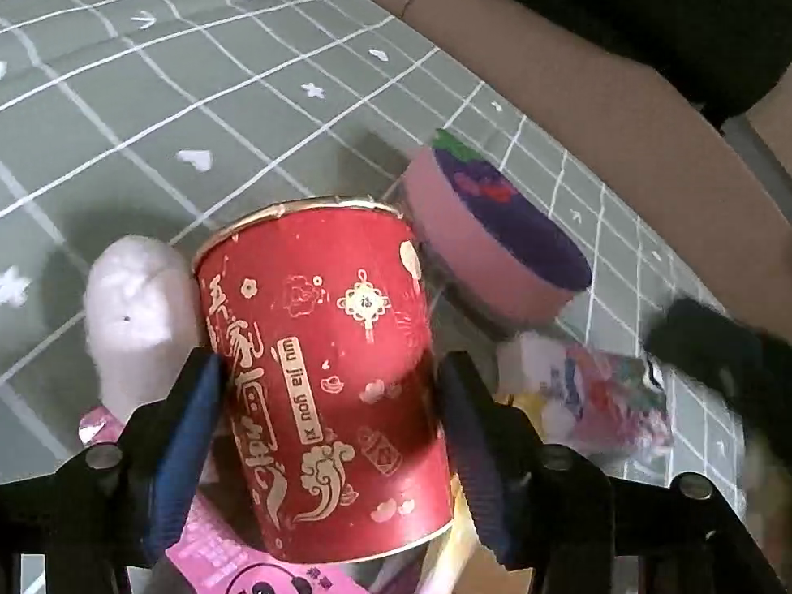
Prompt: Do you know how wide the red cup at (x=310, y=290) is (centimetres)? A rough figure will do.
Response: Around 5 cm

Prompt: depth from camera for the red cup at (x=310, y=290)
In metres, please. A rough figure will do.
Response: Around 0.11 m

